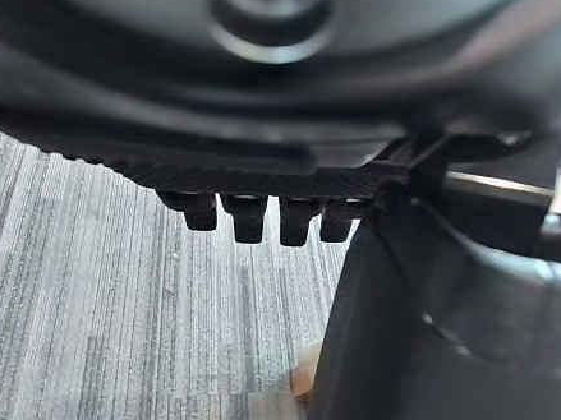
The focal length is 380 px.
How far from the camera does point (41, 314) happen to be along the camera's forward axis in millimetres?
565

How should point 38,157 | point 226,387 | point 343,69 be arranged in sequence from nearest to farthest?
point 343,69, point 226,387, point 38,157

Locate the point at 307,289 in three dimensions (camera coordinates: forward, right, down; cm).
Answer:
(72.1, 5.2, 15.4)

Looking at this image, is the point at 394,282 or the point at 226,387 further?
the point at 226,387

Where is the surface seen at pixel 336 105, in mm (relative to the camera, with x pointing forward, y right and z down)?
(53, 8, -14)

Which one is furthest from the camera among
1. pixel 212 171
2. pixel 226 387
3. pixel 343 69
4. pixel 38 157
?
pixel 38 157

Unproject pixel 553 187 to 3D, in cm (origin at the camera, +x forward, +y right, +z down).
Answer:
(5.2, 3.7, -0.3)

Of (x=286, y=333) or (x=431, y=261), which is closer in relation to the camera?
(x=431, y=261)

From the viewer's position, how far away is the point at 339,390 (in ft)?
0.194

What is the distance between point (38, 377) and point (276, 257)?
424 mm

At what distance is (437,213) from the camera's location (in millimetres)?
55

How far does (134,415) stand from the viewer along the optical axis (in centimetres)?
52.6

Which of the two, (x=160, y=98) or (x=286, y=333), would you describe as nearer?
(x=160, y=98)

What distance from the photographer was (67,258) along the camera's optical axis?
62.2 centimetres

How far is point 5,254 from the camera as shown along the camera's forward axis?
59.8cm

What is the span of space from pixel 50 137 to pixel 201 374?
59.5cm

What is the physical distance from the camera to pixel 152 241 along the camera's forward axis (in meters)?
0.680

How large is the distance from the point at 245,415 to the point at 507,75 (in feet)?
2.061

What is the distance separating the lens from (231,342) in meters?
0.625

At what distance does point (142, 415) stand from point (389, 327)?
59.4cm

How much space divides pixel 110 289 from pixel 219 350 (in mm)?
203

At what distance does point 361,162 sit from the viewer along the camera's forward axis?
0.064 meters

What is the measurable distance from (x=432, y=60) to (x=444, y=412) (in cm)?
4.5
